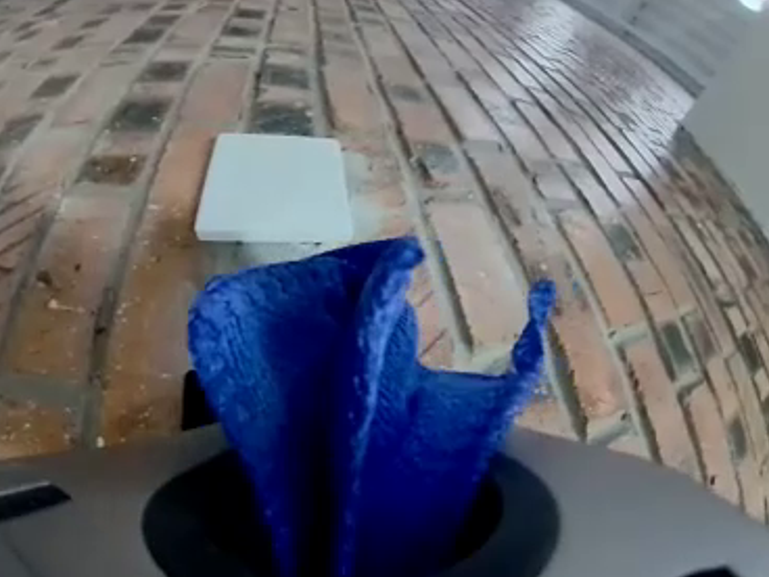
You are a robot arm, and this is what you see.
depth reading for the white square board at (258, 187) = 182 millimeters
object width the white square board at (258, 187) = 86 millimeters
